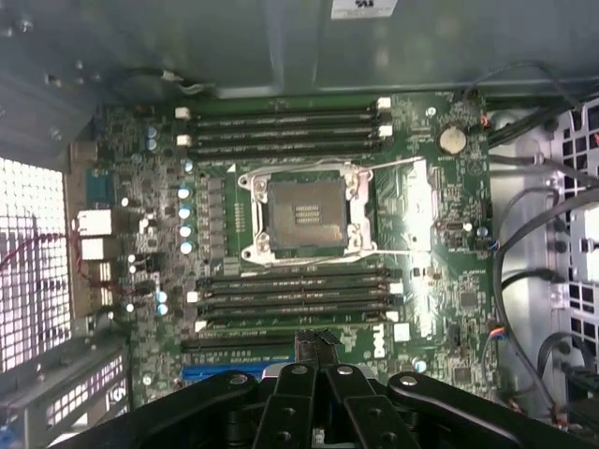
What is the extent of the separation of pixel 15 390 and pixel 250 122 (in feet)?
0.716

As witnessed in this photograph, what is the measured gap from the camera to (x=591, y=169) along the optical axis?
265mm

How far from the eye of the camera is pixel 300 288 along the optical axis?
0.278 m

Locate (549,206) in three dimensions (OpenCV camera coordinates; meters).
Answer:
(0.204, -0.018, 0.296)

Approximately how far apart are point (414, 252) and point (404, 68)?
0.132 metres

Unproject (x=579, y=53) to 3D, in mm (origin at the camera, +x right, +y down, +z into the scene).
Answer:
(181, -113, 234)

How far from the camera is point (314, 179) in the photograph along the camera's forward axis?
0.921ft

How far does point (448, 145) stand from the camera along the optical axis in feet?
0.911

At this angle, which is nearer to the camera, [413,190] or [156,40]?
[156,40]

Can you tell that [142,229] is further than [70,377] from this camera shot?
Yes

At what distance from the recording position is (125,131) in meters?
0.281

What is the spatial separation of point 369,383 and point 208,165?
0.221 meters

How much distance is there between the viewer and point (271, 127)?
0.909ft

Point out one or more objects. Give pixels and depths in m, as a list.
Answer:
- motherboard [441,282]: 0.283 m

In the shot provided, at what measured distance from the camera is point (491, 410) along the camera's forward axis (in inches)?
3.42

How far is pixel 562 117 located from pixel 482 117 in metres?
0.082

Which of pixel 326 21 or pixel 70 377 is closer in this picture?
pixel 326 21

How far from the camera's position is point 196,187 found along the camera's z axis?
0.921 feet
